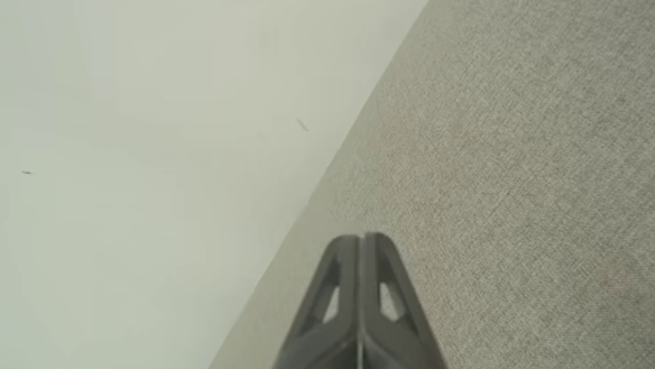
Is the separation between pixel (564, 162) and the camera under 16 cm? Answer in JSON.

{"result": false}

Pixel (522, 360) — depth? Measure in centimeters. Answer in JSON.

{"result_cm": 19.2}

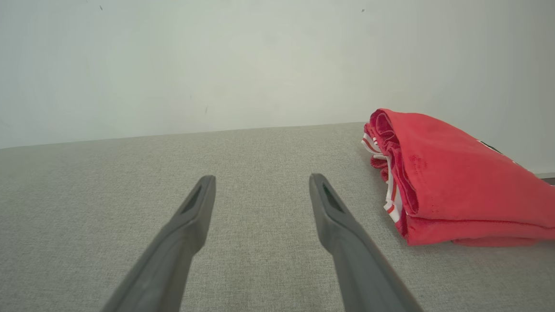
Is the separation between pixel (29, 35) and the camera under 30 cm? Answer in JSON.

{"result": false}

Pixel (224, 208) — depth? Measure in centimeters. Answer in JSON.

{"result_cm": 25.3}

